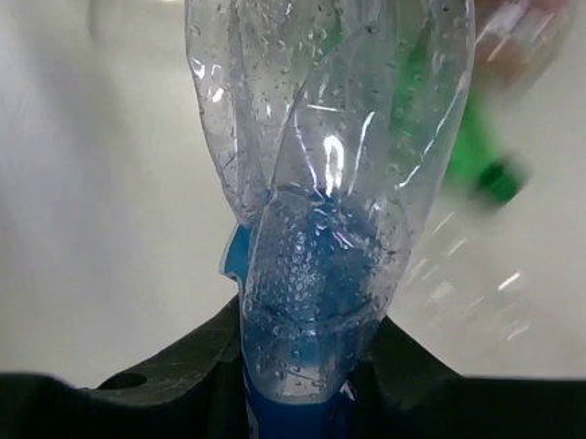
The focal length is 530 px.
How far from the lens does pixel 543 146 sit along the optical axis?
358 millimetres

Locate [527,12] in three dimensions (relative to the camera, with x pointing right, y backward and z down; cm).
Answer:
(14.3, -31.2, -12.7)

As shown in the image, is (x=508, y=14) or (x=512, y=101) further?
(x=512, y=101)

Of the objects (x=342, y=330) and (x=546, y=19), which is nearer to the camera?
(x=342, y=330)

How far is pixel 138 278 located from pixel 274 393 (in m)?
0.280

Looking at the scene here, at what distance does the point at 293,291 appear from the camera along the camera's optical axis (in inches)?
3.32

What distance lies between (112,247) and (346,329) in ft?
0.932

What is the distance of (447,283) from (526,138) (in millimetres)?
115

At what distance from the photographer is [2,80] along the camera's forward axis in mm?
336

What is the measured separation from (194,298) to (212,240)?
3.9 centimetres

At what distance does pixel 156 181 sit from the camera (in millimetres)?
343

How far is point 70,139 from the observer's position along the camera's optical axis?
339 mm

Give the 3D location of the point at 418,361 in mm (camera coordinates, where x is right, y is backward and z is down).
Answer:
(20, -84, 23)

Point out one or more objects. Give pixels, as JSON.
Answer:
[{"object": "crushed clear bottle", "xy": [332, 100]}]

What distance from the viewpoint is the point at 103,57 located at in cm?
33.9

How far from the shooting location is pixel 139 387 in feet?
0.235

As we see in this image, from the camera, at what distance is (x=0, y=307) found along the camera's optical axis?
0.339m

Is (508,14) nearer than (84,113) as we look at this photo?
Yes
